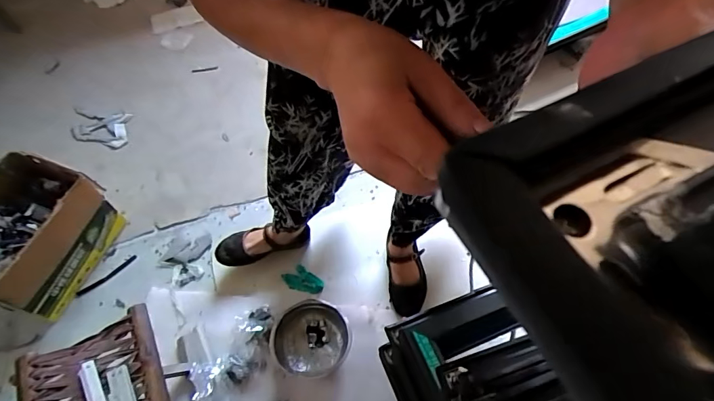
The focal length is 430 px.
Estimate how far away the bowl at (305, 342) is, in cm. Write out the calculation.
Opposite edges: (269, 338), (350, 339)
Real size: about 19.9 cm
Size in the image = sqrt((350 - 269)^2 + (339 - 338)^2) = 81 px
Distance = focal length * real size / size in the image = 430 * 19.9 / 81 = 105.6 cm
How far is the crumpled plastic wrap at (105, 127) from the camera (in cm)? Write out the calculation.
Opposite edges: (70, 129), (128, 139)
Real size: about 19.9 cm
Size in the image = sqrt((128 - 70)^2 + (139 - 129)^2) = 59 px
Distance = focal length * real size / size in the image = 430 * 19.9 / 59 = 145.0 cm
